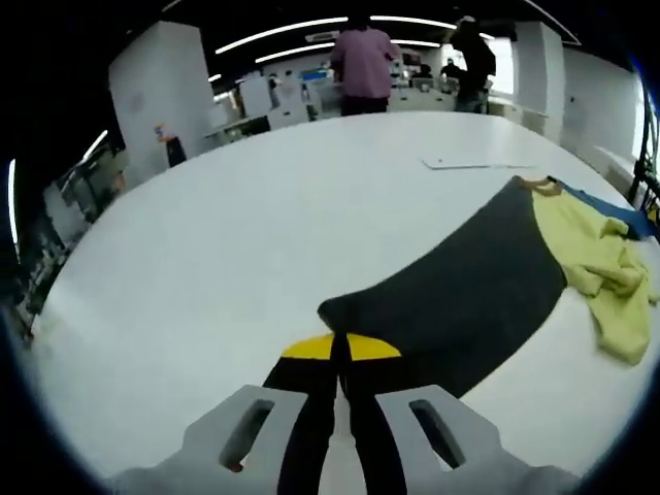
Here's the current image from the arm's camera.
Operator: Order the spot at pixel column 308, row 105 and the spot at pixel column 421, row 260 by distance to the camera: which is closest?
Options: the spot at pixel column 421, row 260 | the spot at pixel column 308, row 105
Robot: the spot at pixel column 421, row 260
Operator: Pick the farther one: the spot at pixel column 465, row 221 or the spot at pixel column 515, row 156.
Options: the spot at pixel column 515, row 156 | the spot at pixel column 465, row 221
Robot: the spot at pixel column 515, row 156
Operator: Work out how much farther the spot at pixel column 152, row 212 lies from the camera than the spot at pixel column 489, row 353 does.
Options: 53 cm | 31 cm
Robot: 31 cm
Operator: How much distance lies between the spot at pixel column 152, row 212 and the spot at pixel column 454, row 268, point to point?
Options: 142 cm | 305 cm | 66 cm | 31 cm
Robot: 66 cm
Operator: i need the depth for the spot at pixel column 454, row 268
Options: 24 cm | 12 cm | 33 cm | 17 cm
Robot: 17 cm
